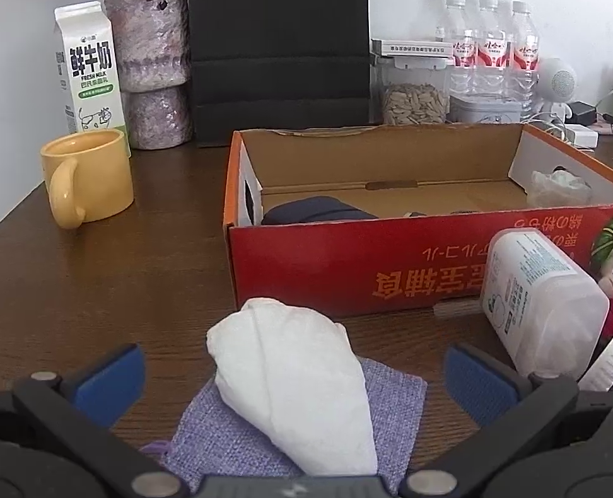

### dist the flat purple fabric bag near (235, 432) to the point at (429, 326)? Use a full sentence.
The estimated distance from the point at (429, 326) to the flat purple fabric bag near (235, 432) is 16.4 centimetres.

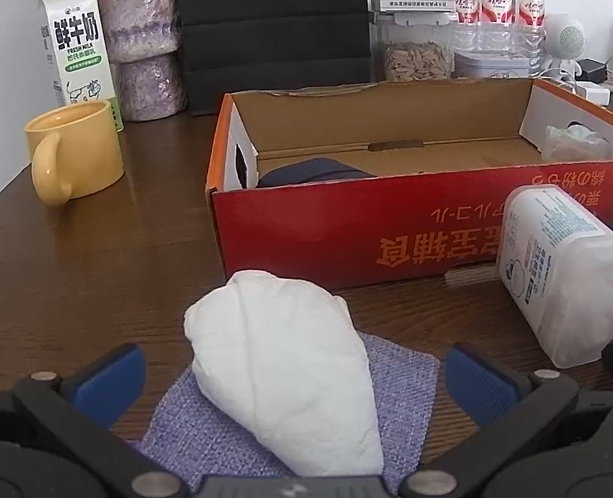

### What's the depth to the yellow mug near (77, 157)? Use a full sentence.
From the lens, the yellow mug near (77, 157) is about 40.4 centimetres away.

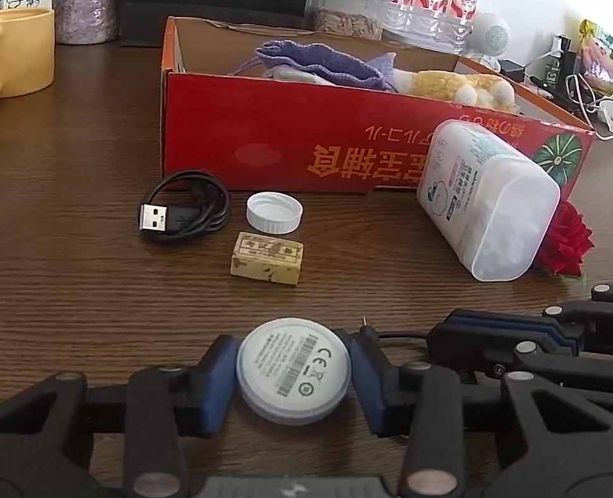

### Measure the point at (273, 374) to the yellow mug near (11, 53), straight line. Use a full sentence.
The distance separating the point at (273, 374) and the yellow mug near (11, 53) is roughly 38.8 centimetres.

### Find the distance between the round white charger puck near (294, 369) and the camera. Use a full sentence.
The camera is separated from the round white charger puck near (294, 369) by 15.0 centimetres.

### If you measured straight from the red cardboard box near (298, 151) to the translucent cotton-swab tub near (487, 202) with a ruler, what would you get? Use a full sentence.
The straight-line distance between the red cardboard box near (298, 151) and the translucent cotton-swab tub near (487, 202) is 11.2 centimetres.

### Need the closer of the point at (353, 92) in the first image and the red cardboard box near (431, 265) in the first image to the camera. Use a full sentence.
Between the point at (353, 92) in the first image and the red cardboard box near (431, 265) in the first image, the one more in the foreground is the red cardboard box near (431, 265) in the first image.

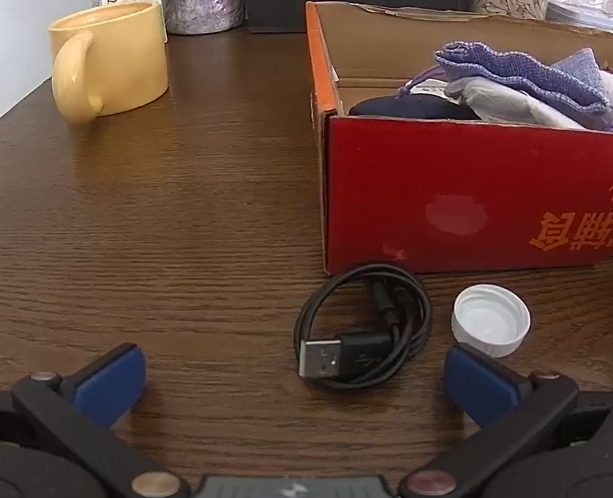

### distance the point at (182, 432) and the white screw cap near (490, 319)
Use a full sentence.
The actual distance between the point at (182, 432) and the white screw cap near (490, 319) is close to 11.5 centimetres.

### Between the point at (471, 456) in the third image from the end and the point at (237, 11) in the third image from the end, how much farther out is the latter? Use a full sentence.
Relative to the camera, the point at (237, 11) in the third image from the end is deeper than the point at (471, 456) in the third image from the end by 50.2 centimetres.

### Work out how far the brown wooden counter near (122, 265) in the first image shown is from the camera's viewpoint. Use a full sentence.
In camera coordinates, the brown wooden counter near (122, 265) in the first image shown has a depth of 37.8 centimetres.

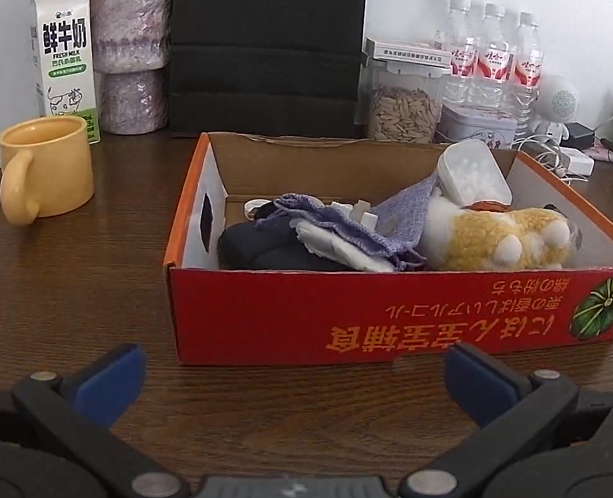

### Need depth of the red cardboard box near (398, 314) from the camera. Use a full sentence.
Along the camera's viewing axis, the red cardboard box near (398, 314) is 25.9 centimetres out.

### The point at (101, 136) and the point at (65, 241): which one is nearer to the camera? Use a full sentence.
When the point at (101, 136) and the point at (65, 241) are compared by distance to the camera, the closer is the point at (65, 241).

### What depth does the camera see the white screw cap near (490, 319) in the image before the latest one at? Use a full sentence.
The estimated depth of the white screw cap near (490, 319) in the image before the latest one from the camera is 16.3 centimetres.

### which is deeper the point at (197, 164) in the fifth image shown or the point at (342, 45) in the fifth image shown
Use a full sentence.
Between the point at (197, 164) in the fifth image shown and the point at (342, 45) in the fifth image shown, the more distant from the lens is the point at (342, 45) in the fifth image shown.

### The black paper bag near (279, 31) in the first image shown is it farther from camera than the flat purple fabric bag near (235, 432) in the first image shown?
Yes

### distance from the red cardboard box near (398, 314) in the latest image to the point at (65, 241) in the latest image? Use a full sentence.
The red cardboard box near (398, 314) in the latest image and the point at (65, 241) in the latest image sit about 29.2 centimetres from each other.

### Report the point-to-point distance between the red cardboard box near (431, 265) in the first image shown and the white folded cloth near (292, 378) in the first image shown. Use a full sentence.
The distance separating the red cardboard box near (431, 265) in the first image shown and the white folded cloth near (292, 378) in the first image shown is roughly 13.5 centimetres.

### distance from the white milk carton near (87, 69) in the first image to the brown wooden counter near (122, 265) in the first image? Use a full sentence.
The direct distance between the white milk carton near (87, 69) in the first image and the brown wooden counter near (122, 265) in the first image works out to 33.7 centimetres.

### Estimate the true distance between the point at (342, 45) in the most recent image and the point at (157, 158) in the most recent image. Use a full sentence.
The distance of the point at (342, 45) in the most recent image from the point at (157, 158) in the most recent image is about 28.0 centimetres.

